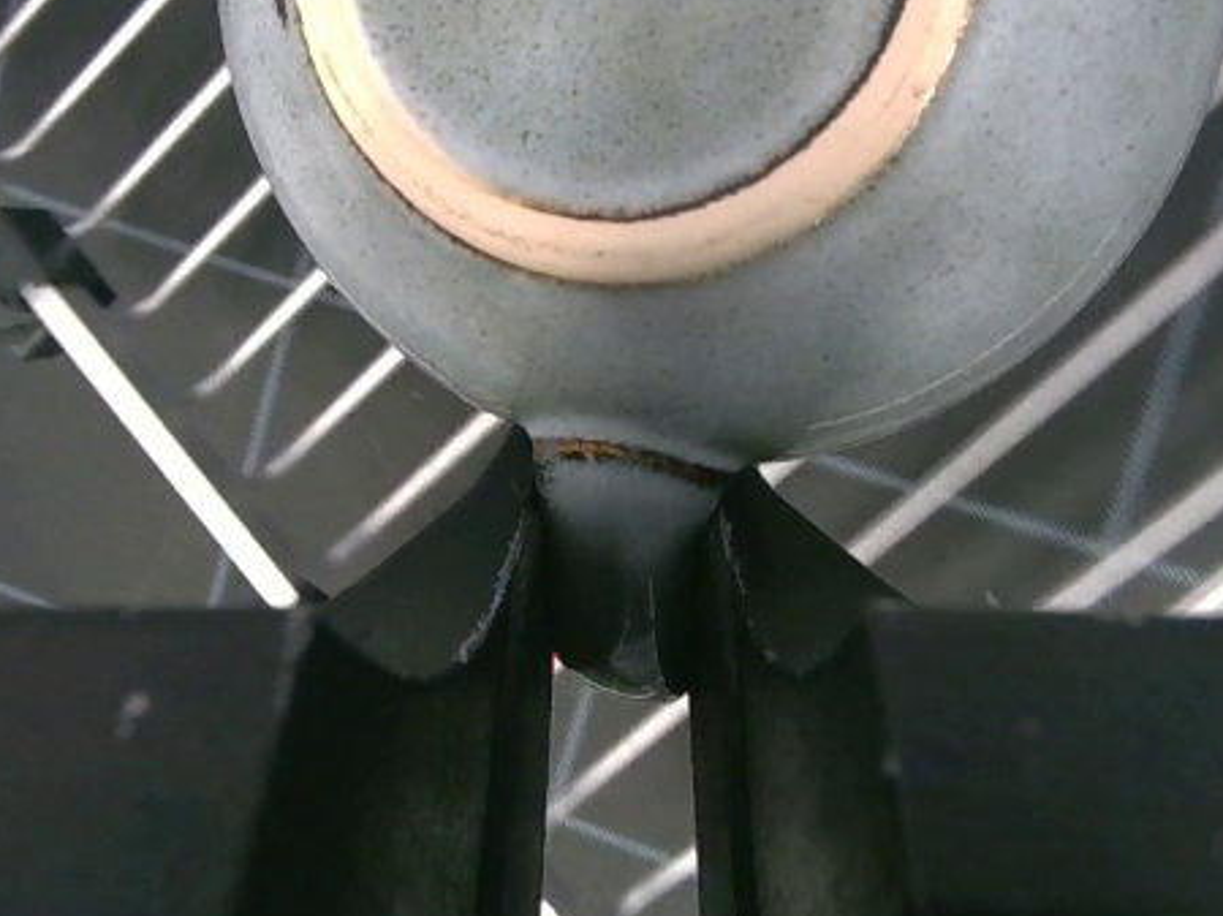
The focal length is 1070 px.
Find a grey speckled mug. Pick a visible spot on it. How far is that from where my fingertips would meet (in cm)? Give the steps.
Where the fingertips would meet: pixel (619, 441), depth: about 14.9 cm
Grey speckled mug: pixel (729, 25), depth: about 7.7 cm
Forward = object depth - fingertip depth = 7.7 - 14.9 = -7.2 cm
Right of the fingertips: about 1.0 cm
Down from the fingertips: about -3.9 cm
Distance = sqrt(forward^2 + right^2 + down^2) = sqrt((-7.2)^2 + 1.0^2 + (-3.9)^2) = 8.2 cm
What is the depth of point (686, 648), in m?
0.112
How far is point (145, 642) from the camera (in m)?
0.036
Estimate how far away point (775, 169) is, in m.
0.079
